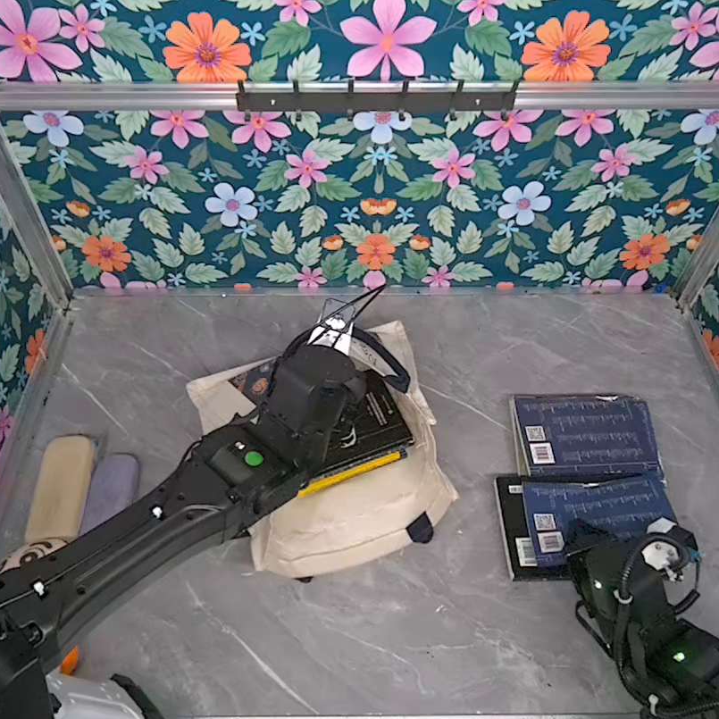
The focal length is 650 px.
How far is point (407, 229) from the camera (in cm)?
116.0
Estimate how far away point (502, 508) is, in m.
0.912
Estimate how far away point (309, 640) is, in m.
0.841
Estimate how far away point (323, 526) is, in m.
0.919
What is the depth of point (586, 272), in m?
1.242
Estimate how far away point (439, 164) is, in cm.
106.1
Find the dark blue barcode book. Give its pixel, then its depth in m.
(597, 433), 0.972 m
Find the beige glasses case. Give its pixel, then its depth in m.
(66, 472), 0.954 m
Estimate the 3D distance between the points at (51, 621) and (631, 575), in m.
0.523
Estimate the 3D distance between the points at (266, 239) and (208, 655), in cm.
68.4
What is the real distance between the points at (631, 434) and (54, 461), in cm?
85.3
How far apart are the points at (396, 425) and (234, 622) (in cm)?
35.4
